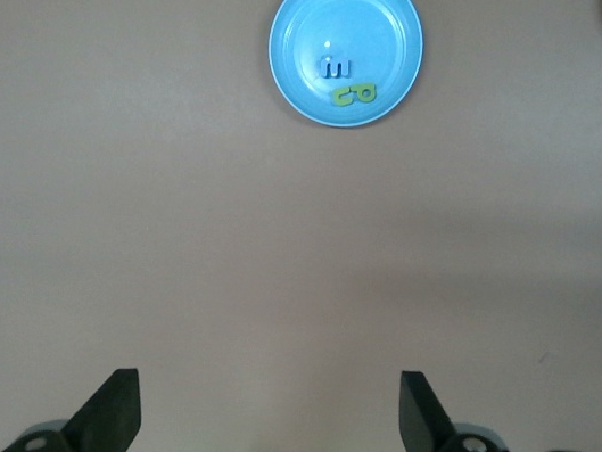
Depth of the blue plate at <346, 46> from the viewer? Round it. 0.59 meters from the camera.
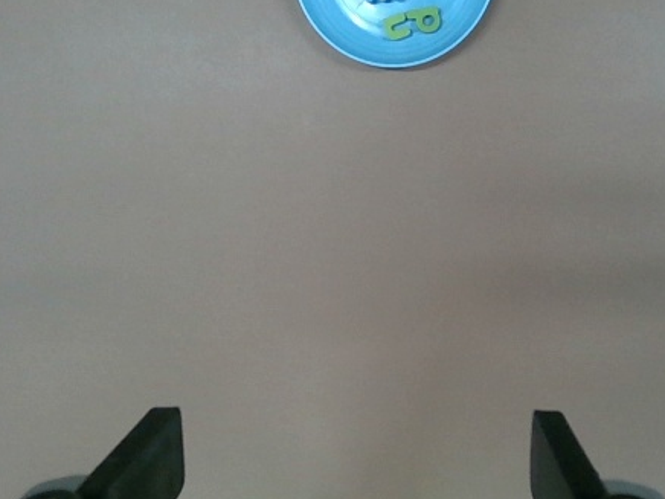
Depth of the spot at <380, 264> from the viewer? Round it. 0.65 meters from the camera.
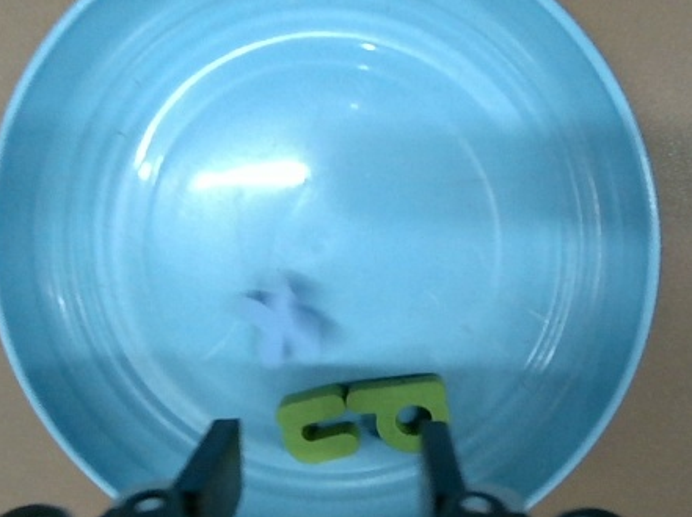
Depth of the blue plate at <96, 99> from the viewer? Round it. 0.19 meters from the camera.
